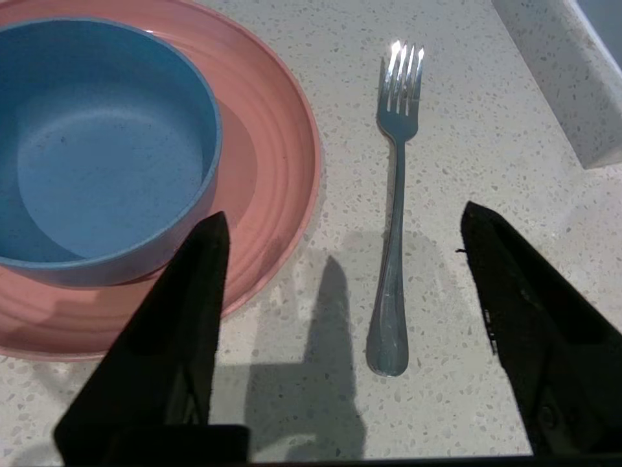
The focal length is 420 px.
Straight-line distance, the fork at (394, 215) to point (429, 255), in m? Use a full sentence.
Measured point to point, the fork at (394, 215) and point (429, 255) are 0.030 m apart.
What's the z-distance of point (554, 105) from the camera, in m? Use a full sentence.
Point (554, 105) appears at a camera distance of 0.301 m.
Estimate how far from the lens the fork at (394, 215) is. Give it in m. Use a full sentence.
The picture puts the fork at (394, 215) at a depth of 0.240 m.
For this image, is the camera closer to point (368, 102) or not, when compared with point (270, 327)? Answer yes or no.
No
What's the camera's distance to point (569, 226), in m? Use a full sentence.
By my estimate, point (569, 226) is 0.264 m from the camera.
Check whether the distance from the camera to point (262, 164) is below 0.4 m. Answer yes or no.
Yes
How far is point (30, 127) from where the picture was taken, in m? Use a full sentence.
Seen from the camera, point (30, 127) lies at a depth of 0.203 m.
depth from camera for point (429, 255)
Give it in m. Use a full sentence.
The camera is separated from point (429, 255) by 0.237 m.
